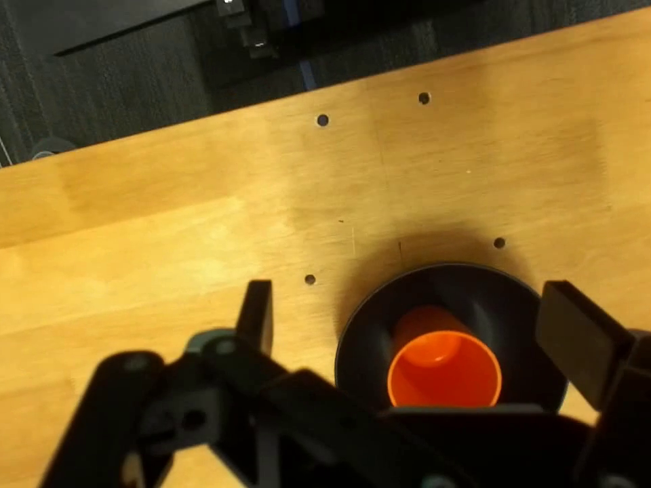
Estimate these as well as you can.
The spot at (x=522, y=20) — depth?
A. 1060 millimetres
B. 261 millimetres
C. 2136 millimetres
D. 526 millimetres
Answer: A.
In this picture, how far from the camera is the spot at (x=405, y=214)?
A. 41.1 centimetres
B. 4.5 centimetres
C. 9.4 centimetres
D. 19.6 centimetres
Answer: A.
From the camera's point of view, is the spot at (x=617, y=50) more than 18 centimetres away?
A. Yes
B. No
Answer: A.
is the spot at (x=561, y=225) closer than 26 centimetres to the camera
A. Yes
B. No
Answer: B.
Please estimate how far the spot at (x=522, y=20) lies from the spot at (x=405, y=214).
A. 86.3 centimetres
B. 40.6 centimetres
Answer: A.
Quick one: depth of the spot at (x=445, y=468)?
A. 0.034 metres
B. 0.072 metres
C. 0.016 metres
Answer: B.
